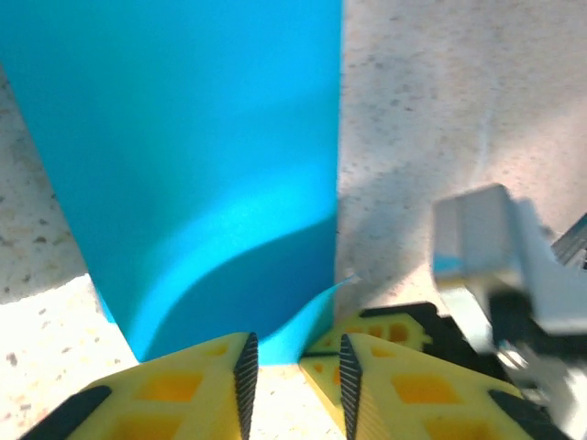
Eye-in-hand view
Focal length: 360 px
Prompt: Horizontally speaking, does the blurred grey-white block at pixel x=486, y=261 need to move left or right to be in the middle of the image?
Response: Left

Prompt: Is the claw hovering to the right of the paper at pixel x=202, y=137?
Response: Yes

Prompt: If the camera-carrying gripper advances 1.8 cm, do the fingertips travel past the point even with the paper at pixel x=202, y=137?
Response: No

